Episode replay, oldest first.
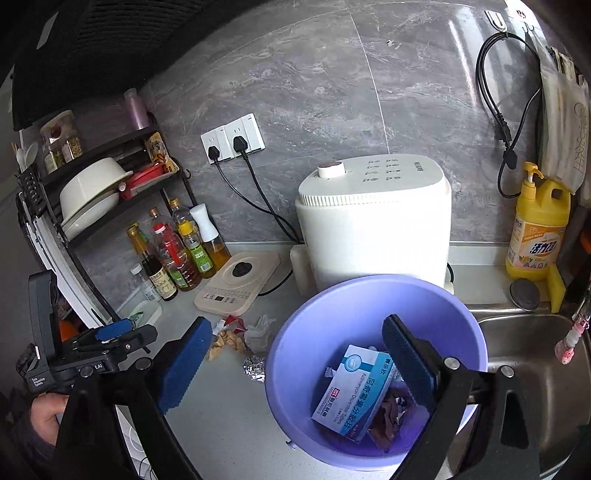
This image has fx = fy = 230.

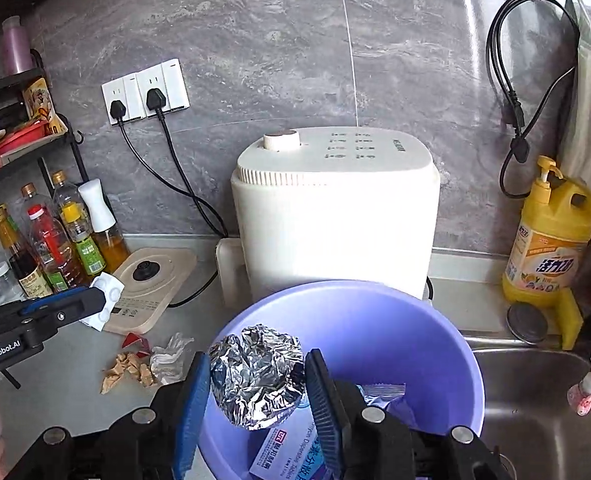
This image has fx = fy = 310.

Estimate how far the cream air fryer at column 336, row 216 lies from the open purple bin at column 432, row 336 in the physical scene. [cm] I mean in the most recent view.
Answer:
~12.2 cm.
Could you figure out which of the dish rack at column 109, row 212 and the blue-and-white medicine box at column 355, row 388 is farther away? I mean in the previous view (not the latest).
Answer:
The dish rack.
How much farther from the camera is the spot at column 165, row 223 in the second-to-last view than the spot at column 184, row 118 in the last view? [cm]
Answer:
12.7 cm.
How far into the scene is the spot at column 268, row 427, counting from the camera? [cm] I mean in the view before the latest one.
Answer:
~26.2 cm.
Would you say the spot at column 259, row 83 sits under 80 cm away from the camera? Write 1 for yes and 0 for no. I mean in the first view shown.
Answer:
1
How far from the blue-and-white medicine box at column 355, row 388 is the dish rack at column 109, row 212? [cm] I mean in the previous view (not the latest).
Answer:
~57.8 cm.
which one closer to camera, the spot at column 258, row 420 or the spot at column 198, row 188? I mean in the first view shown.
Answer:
The spot at column 258, row 420.
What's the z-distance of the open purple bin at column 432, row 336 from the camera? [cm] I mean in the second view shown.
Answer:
~21.6 cm.
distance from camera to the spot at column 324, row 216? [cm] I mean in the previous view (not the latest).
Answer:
~24.1 cm.
